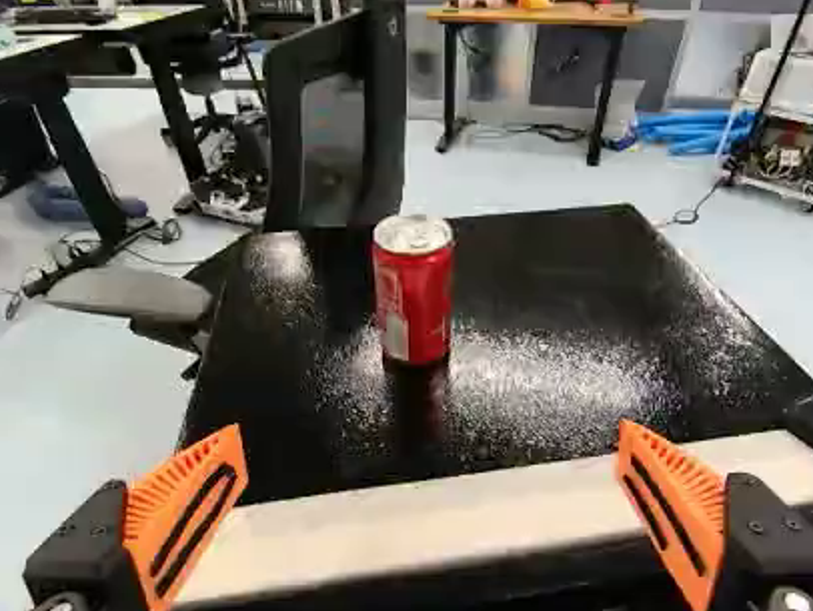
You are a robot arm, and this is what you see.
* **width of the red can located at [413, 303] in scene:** 5.4 cm
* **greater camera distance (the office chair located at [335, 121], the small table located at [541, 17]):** the small table
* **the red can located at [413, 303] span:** 11.2 cm
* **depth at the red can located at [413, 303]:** 33.4 cm
